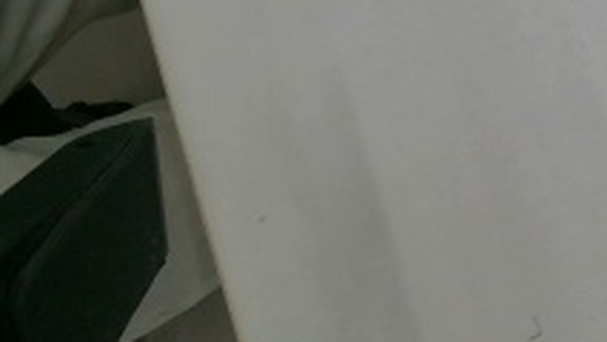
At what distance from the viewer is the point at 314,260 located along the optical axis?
0.235 m

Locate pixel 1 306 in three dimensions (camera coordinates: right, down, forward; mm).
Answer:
(-29, 13, 65)

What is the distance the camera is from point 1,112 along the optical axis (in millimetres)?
502

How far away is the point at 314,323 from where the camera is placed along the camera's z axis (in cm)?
23.1

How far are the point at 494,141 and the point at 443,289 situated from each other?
0.060 m

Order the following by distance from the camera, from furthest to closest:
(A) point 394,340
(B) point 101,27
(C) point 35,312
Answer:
(B) point 101,27 > (A) point 394,340 > (C) point 35,312

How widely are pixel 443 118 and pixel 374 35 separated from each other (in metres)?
0.044

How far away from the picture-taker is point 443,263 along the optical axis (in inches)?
9.07

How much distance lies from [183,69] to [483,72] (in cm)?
12.1

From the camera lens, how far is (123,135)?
3.65 inches

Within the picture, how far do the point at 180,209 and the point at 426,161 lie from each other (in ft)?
0.617

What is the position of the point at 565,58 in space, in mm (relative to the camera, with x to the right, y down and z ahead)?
(108, -46, 240)

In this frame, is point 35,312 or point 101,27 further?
point 101,27

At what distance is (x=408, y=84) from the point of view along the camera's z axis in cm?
24.5

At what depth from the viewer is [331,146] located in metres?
0.243

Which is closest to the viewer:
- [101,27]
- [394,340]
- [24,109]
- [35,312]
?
[35,312]

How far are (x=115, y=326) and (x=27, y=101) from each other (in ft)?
1.551

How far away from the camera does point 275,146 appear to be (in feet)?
0.803

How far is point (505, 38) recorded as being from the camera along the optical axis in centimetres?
24.5

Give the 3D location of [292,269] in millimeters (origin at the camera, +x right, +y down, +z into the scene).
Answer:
(-3, 36, 235)

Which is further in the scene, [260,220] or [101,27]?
[101,27]
